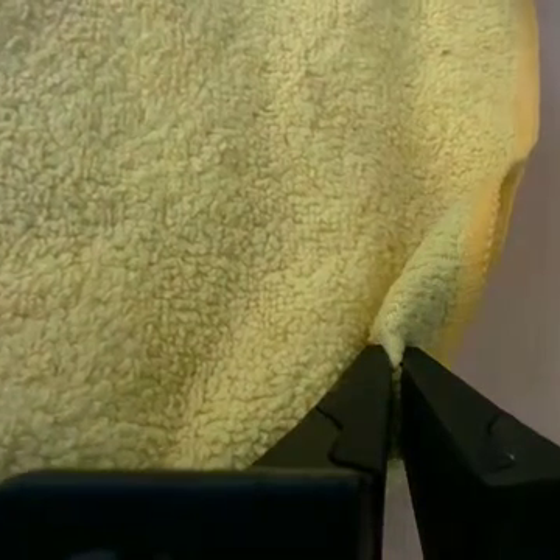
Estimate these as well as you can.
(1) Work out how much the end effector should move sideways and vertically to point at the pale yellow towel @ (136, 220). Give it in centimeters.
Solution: 5 to the left; 3 up
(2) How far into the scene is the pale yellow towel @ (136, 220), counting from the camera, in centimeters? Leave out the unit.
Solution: 10
